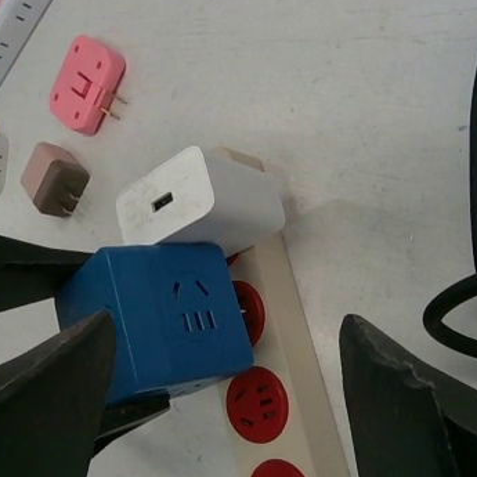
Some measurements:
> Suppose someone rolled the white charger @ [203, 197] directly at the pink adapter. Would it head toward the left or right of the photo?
left
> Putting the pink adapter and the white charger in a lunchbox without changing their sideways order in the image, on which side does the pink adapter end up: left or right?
left
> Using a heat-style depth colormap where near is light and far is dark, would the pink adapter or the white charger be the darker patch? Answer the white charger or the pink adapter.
the pink adapter
